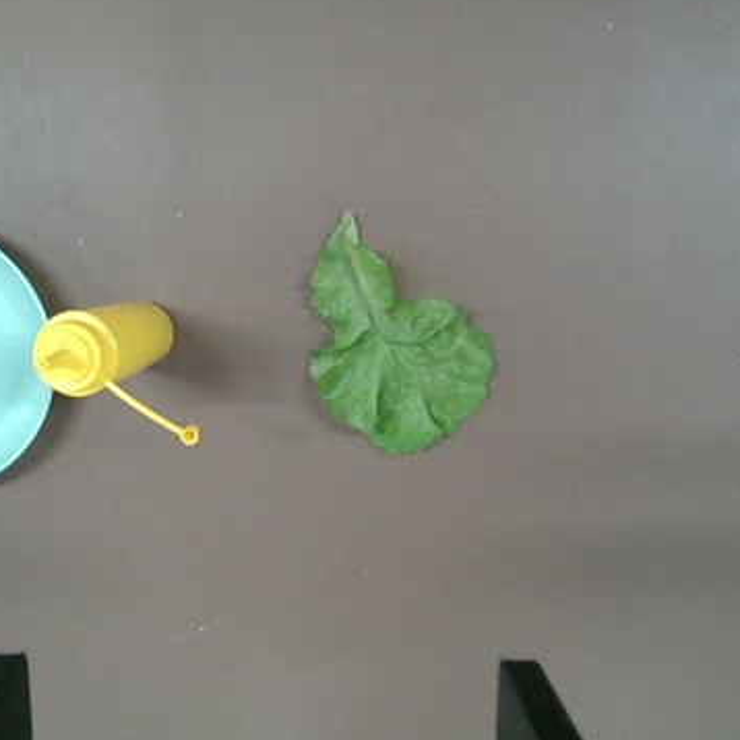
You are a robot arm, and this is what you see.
hand lined up w/ the leaf to within 50 mm? Answer: no
In the eye-in-hand camera, how far vertically is the yellow squeeze bottle from the gripper's approach line? Answer: up by 48 mm
I need to line up with the yellow squeeze bottle. How far sideways? Answer: left by 114 mm
